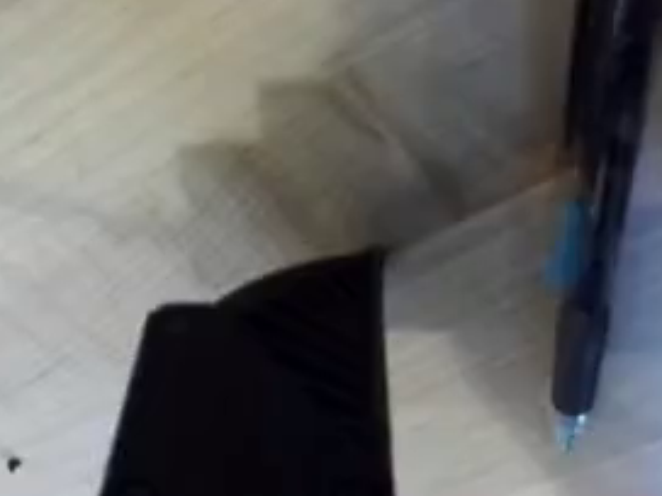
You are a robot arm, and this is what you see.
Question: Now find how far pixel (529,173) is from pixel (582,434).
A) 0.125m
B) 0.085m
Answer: B) 0.085m

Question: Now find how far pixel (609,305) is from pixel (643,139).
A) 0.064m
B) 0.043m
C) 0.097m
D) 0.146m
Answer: B) 0.043m

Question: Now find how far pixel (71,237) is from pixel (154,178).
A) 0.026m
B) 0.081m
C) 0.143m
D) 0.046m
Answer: A) 0.026m

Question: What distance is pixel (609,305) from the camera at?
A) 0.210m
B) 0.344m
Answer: A) 0.210m

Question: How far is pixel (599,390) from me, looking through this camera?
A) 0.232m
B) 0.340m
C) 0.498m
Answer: A) 0.232m

